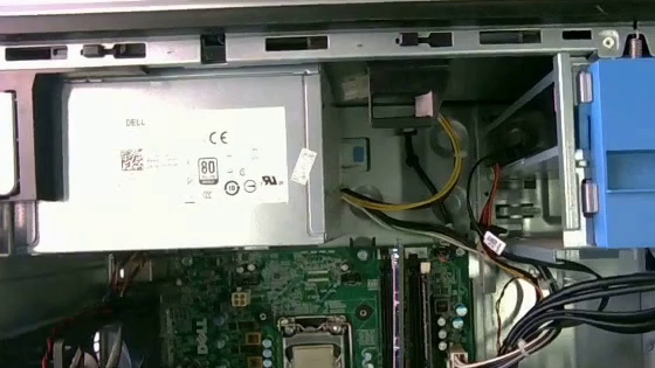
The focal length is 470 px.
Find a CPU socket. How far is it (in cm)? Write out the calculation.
Pixel: (316, 355)
Opposite edges: (284, 361), (346, 361)
Size in the image = 346 − 284 = 62 px
Real size ≈ 4.5 cm
Depth = focal length × real size / size in the image = 470 × 4.5 / 62 = 34.1 cm
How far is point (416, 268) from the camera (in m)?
0.335
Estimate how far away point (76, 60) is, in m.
0.198
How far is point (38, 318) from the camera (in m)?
0.225
